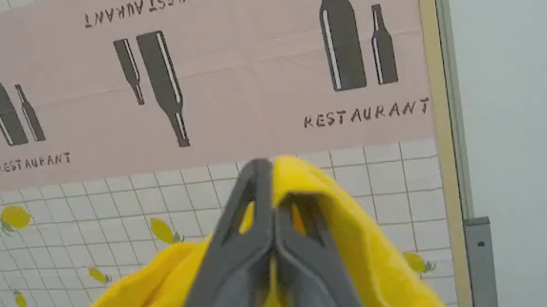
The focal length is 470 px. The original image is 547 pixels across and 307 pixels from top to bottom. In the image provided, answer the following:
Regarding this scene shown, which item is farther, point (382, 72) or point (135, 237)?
point (135, 237)

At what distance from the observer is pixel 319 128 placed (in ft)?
2.224

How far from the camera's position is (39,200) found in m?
0.866

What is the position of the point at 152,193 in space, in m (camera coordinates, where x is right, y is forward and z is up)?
(-0.206, 0.798, -0.067)

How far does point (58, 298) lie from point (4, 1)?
0.602 metres

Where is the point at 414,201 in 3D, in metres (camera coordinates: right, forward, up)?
(0.204, 0.688, -0.069)

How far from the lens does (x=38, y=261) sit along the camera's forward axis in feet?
3.072

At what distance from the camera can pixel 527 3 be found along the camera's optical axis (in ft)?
2.331

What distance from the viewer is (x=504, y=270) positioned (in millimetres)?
907

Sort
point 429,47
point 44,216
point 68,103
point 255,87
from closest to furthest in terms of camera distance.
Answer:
point 429,47
point 255,87
point 68,103
point 44,216

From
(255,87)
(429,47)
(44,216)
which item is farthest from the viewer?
(44,216)

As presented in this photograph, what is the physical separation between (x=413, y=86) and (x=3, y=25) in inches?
25.20

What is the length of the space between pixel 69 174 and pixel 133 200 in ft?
0.416

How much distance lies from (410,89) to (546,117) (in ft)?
1.002

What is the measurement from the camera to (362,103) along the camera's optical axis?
0.648 m

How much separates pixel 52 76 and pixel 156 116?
0.619ft

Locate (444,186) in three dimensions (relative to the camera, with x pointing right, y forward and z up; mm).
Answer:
(239, 669, -46)

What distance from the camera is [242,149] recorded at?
72.2 cm

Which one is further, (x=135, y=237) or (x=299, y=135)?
(x=135, y=237)

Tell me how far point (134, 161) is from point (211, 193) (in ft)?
0.464

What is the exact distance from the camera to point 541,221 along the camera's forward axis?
0.851 metres

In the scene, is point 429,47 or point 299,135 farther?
point 299,135

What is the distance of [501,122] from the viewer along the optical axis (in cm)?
79.4
